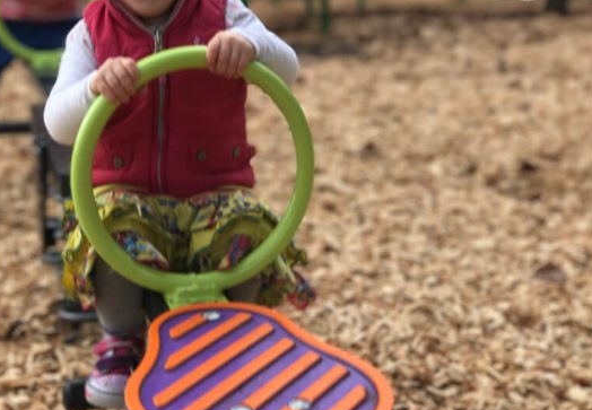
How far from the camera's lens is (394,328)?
2.74m

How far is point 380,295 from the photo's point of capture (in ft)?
9.74

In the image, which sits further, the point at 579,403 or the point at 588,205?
the point at 588,205

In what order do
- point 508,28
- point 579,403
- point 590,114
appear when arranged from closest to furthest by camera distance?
1. point 579,403
2. point 590,114
3. point 508,28

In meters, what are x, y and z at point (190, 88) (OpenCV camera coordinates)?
(-0.20, -0.22, 1.86)

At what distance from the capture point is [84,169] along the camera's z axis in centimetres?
170

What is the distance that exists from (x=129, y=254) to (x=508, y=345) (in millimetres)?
1271

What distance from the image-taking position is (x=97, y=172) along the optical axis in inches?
75.0

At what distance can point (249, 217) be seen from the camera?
1889 mm

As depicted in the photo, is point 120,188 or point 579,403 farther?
point 579,403

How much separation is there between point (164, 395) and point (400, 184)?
252 cm

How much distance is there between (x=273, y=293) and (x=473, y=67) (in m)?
4.07

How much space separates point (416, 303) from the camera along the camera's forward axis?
115 inches

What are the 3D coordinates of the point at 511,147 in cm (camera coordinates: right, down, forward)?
(96, -26, 432)

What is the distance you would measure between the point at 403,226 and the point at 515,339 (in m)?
0.90

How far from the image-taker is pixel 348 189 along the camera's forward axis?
3.90 m

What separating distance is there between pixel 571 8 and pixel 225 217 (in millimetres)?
6310

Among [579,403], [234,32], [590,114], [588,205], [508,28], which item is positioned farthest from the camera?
[508,28]

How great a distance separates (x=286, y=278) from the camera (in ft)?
6.61

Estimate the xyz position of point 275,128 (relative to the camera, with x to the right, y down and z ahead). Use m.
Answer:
(-0.10, -0.38, 4.76)

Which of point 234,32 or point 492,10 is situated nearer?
point 234,32

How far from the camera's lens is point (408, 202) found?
3.74 m

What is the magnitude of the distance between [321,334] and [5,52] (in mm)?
1913
